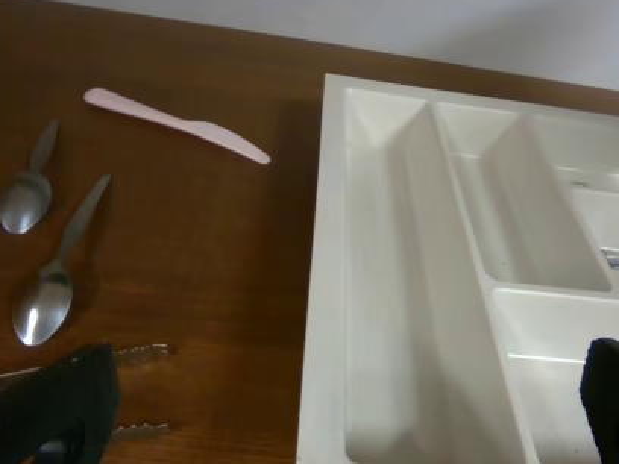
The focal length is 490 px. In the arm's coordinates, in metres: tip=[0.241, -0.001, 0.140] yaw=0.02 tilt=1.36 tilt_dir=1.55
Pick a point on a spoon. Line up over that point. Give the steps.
Spoon: pixel (40, 313)
Going straight down, the gripper lands: below the picture
Error right in the picture ~ -0.138 m
Error up in the picture ~ 0.104 m
Picture right, in the arm's axes = (cos(yaw), sin(yaw)) = (cos(0.02), sin(0.02)) = (1.000, 0.020)
Picture up, in the arm's axes = (-sin(yaw), cos(yaw)) = (-0.020, 1.000)
Move = error right * picture right + error up * picture up = -0.138 * (1.000, 0.020) + 0.104 * (-0.020, 1.000) = (-0.140, 0.101) m
Goal = tip + move = (0.241, -0.001) + (-0.140, 0.101) = (0.101, 0.100) m
Distance to move = sqrt((-0.140)**2 + 0.101**2) = 0.173 m
Lined up before the move (within 0.02 m)? 0.173 >= 0.02, so no
